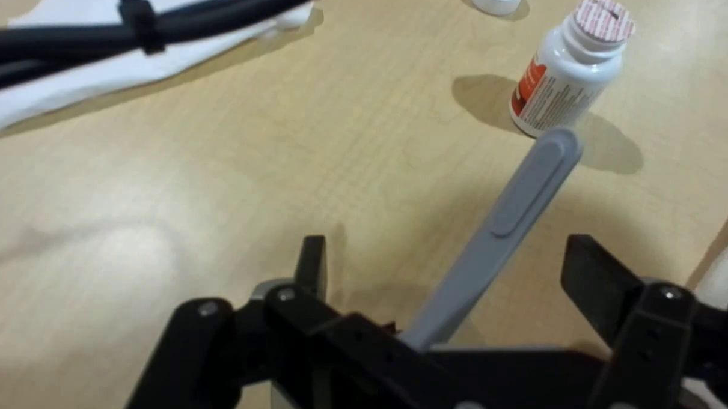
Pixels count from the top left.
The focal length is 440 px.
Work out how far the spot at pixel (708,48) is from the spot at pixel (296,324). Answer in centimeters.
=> Approximately 46.6 centimeters.
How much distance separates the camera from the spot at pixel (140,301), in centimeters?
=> Approximately 24.9 centimeters.
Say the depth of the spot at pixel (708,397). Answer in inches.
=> Approximately 9.4 inches.
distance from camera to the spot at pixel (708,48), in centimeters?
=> Approximately 39.4 centimeters.
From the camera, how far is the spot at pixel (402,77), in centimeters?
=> Approximately 34.5 centimeters.
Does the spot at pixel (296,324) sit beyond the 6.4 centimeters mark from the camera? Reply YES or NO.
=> YES.
